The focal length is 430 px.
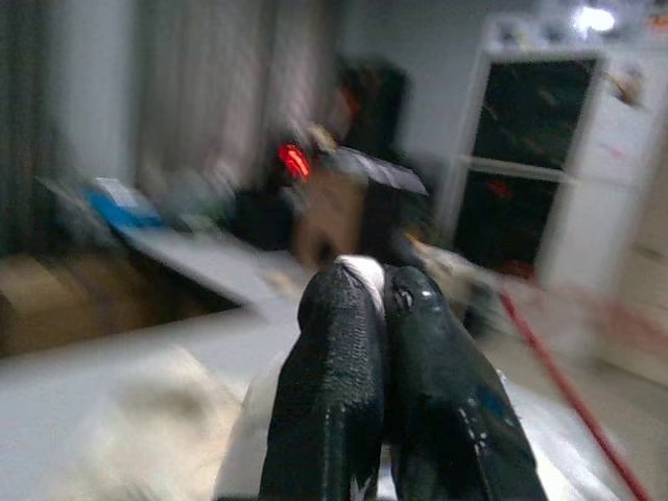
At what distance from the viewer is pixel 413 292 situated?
0.266 feet

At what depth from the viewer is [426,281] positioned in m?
0.086

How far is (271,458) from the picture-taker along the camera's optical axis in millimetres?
59

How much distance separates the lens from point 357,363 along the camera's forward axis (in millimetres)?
62

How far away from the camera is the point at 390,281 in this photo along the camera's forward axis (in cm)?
8.7

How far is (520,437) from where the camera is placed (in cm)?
6.1

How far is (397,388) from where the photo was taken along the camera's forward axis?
0.217 feet

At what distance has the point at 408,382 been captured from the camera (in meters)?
0.064

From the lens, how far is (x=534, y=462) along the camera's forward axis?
0.061m

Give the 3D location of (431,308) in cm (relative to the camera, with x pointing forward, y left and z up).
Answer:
(7.6, -1.7, -1.0)
